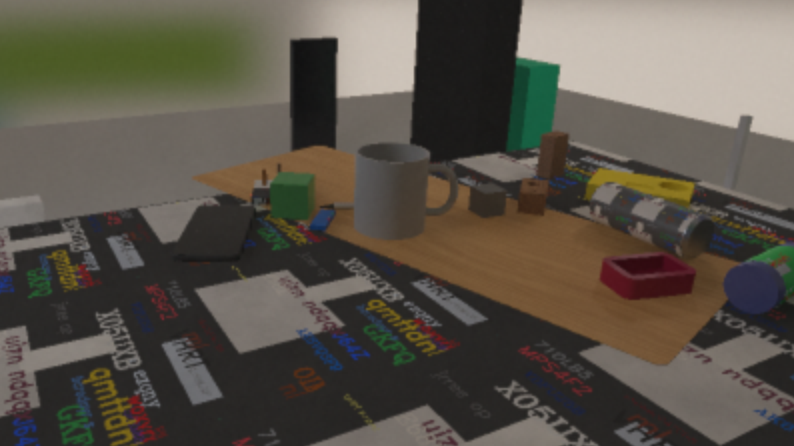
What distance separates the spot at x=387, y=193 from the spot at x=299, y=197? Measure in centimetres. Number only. 12.2
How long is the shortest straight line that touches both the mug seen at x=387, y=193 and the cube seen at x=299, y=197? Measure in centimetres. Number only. 5.8
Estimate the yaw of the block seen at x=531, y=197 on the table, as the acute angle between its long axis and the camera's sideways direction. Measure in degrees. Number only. 76
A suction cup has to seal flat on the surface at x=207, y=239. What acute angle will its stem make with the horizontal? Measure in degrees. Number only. 90
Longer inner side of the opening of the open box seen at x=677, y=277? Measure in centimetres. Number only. 6.4
